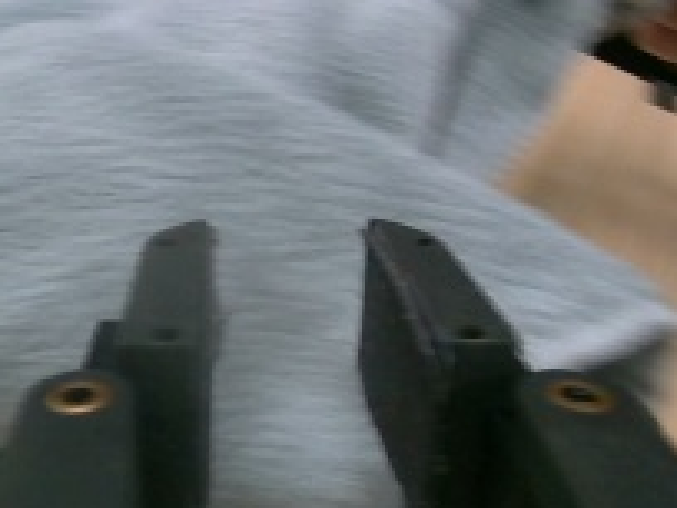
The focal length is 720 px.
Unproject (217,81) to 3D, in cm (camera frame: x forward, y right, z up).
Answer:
(16.1, -2.8, 3.9)

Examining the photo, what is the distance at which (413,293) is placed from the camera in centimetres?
8.8

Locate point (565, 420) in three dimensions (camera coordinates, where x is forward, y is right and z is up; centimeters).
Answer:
(7.0, 2.0, -1.5)

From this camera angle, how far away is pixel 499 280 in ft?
0.528

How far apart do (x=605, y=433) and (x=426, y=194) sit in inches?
4.06

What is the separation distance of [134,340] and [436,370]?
0.032 metres

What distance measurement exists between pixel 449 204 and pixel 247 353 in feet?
0.191

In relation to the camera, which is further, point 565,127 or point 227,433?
point 565,127

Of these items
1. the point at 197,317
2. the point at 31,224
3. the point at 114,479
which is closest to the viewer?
the point at 114,479

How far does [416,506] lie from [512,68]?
180 mm

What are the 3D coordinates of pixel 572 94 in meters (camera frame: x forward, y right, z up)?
(0.516, 0.155, 0.108)

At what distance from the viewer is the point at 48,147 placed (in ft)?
0.468

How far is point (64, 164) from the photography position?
0.467ft

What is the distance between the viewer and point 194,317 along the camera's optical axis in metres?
0.079

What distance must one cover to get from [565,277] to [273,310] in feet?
0.204

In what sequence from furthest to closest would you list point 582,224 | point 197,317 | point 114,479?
point 582,224 > point 197,317 > point 114,479

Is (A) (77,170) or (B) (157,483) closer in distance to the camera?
(B) (157,483)

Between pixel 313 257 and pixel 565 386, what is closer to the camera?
pixel 565 386

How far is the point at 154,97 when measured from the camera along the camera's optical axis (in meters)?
0.158

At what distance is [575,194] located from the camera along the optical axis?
1.349ft

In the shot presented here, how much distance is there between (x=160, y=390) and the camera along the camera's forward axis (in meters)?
0.073

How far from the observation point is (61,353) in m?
0.123
